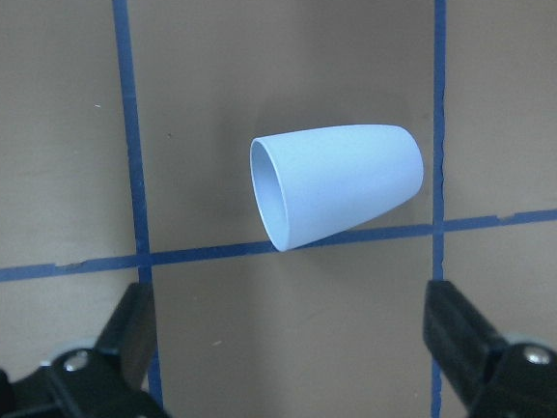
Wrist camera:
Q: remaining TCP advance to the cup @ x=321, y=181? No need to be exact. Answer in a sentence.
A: Projected onto the approach axis, the distance from the fingertips to the cup @ x=321, y=181 comes to 13 cm.
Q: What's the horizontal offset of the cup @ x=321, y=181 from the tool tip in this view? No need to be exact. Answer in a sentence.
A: The lateral offset of the cup @ x=321, y=181 from the gripper fingertips is 3 cm right.
